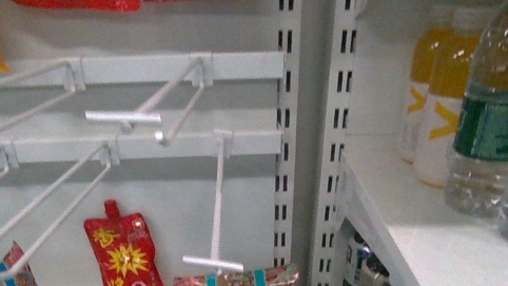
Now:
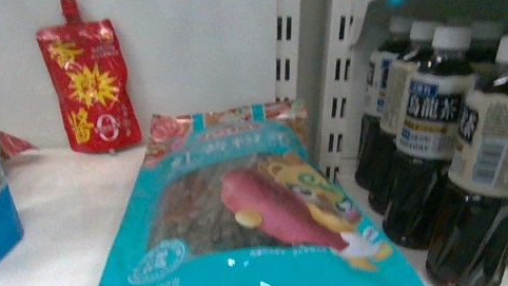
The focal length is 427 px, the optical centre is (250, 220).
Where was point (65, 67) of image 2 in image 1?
[106, 246]
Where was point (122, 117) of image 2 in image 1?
[151, 281]
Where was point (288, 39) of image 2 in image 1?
[284, 219]
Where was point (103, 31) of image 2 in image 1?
[137, 223]
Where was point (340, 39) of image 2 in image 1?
[326, 220]
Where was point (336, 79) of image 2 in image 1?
[323, 246]
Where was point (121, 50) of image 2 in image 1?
[150, 232]
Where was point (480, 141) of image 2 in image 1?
out of view
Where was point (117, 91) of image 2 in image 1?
[147, 263]
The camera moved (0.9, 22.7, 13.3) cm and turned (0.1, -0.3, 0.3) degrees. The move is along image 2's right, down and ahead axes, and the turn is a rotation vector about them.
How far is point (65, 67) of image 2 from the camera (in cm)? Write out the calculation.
In image 1: (106, 246)
Lens distortion: small
With the camera's turn undone = (106, 246) rotated by (-0.1, 0.3, -0.3) degrees = (109, 247)
Shift in y = 247 - 67 = 180 px
Pixels from centre = 247 - 220 = 27 px
Depth = (focal length * move down - pixels from centre * move ahead) / shift = (427 * 22.7 - 27 * 13.3) / 180 = (9692.9 - 359.1) / 180 = 9333.8 / 180 = 51.9 cm
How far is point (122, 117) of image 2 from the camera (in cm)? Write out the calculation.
In image 1: (151, 281)
Lens distortion: small
With the camera's turn undone = (151, 281) rotated by (-0.1, 0.3, -0.3) degrees = (154, 282)
Shift in y = 282 - 117 = 165 px
Pixels from centre = 282 - 220 = 62 px
Depth = (focal length * move down - pixels from centre * move ahead) / shift = (427 * 22.7 - 62 * 13.3) / 165 = (9692.9 - 824.6) / 165 = 8868.3 / 165 = 53.7 cm
